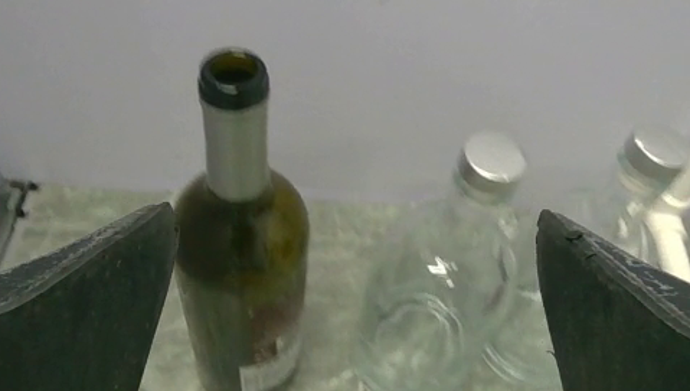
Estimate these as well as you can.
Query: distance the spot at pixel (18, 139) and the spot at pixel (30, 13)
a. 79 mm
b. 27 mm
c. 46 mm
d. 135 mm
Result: d.
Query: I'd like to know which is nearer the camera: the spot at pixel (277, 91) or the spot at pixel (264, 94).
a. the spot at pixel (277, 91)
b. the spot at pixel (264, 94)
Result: b.
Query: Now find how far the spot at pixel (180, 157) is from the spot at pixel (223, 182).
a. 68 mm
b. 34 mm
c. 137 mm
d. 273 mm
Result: d.
